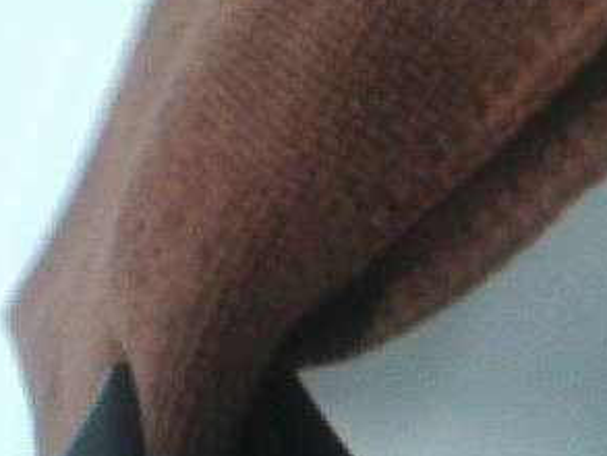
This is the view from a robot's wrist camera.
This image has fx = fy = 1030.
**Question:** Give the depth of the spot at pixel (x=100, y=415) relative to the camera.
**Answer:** 10.2cm

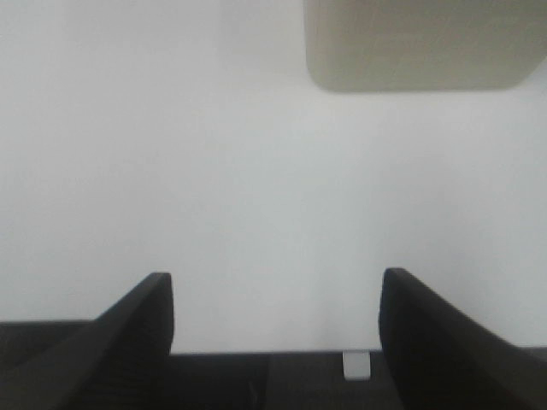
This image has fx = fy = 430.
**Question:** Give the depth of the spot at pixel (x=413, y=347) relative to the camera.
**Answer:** 9.8cm

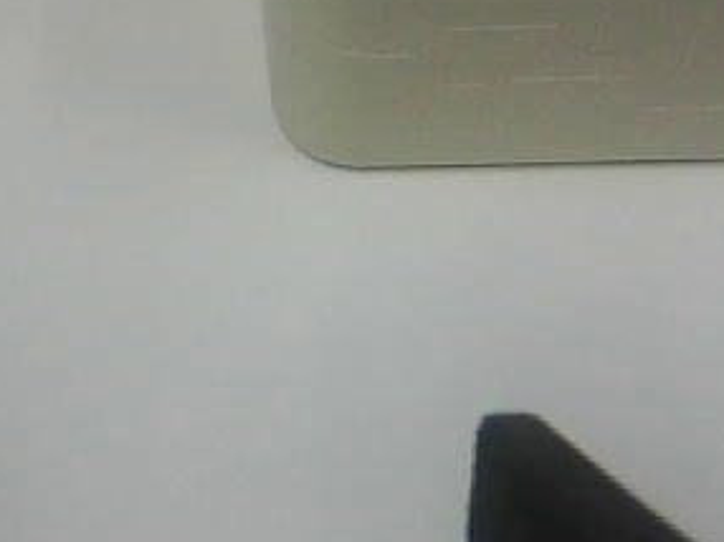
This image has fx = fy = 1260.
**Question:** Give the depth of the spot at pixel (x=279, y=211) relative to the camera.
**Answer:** 44.3cm

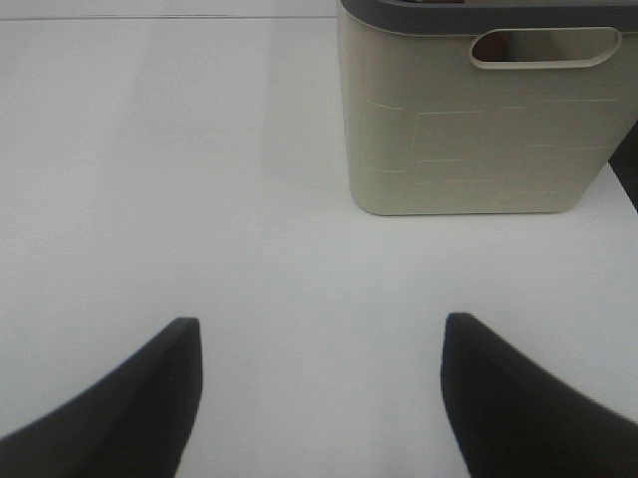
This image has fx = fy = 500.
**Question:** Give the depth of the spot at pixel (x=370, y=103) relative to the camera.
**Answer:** 36.1cm

